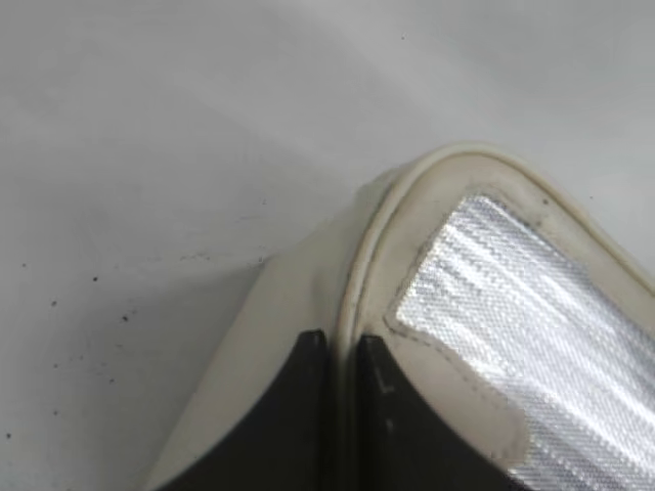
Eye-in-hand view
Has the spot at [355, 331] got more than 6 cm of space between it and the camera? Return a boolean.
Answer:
true
